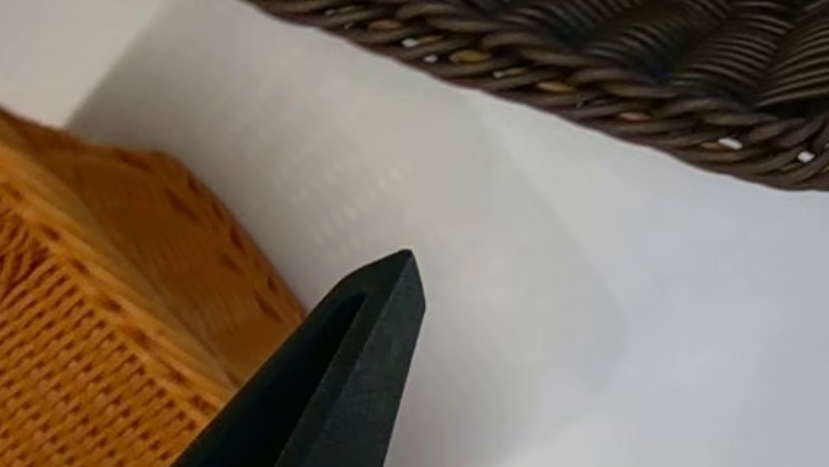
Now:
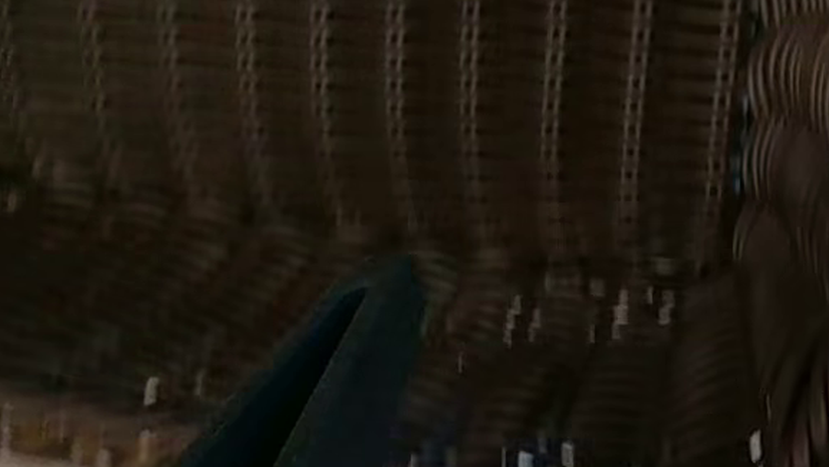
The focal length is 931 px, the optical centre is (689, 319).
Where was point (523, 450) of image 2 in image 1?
[642, 67]
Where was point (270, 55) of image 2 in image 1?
out of view
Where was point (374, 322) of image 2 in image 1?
on the gripper
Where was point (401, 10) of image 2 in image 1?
out of view
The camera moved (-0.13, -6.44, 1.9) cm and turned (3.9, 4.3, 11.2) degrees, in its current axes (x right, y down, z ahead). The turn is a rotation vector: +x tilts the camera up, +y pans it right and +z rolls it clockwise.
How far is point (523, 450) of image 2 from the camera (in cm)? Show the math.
Match in image 1: (642, 67)
Lens distortion: small
With the camera's turn undone = (642, 67) rotated by (-3.9, -4.3, -11.2) degrees = (532, 152)
Shift in y = 152 - 450 = -298 px
Pixels from centre = 152 - 319 = -167 px
Depth = (focal length * move down - pixels from centre * move ahead) / shift = (931 * (-6.44) - (-167) * 1.9) / (-298) = (-5995.64 - (-317.3)) / (-298) = -5678.34 / (-298) = 19.1 cm
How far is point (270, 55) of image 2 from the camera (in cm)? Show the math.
Match in image 1: out of view, so can't triangulate
Depth ~ 25.2 cm
